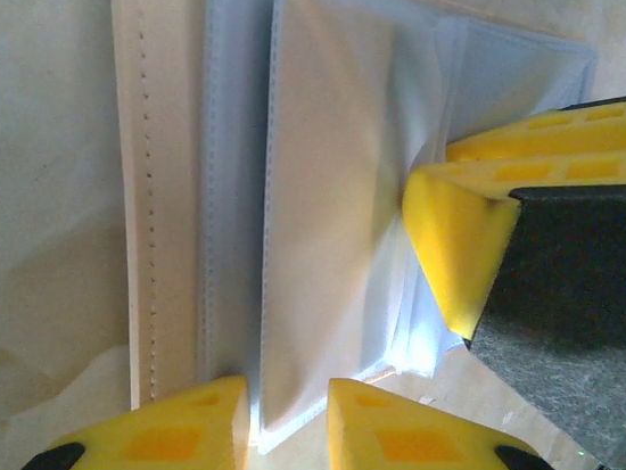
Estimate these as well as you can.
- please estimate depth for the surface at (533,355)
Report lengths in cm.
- 8.7 cm
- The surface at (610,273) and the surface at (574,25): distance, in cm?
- 13.3 cm
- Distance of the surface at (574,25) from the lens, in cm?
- 16.6 cm
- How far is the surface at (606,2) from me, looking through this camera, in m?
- 0.179 m
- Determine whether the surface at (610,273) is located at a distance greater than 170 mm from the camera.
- No
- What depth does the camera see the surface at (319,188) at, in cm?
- 9.3 cm
